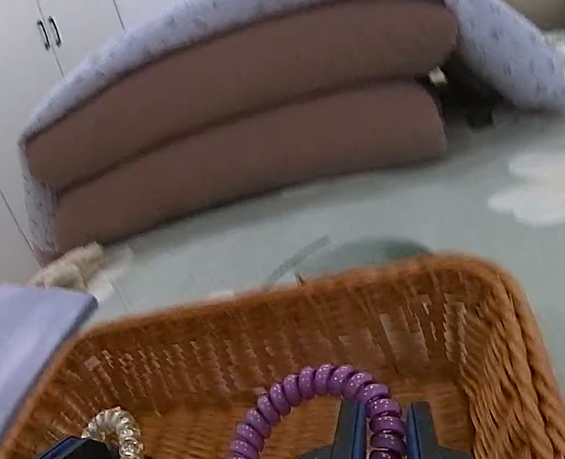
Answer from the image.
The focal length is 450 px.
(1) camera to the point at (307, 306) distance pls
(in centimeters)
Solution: Looking through the camera, the point at (307, 306) is about 23.3 centimeters away.
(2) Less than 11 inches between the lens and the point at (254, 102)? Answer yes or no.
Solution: No.
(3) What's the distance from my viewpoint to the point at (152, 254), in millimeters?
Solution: Looking through the camera, the point at (152, 254) is about 561 millimeters away.
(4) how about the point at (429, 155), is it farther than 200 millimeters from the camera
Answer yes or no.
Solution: Yes.
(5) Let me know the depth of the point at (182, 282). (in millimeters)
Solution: The range from the camera to the point at (182, 282) is 454 millimeters.
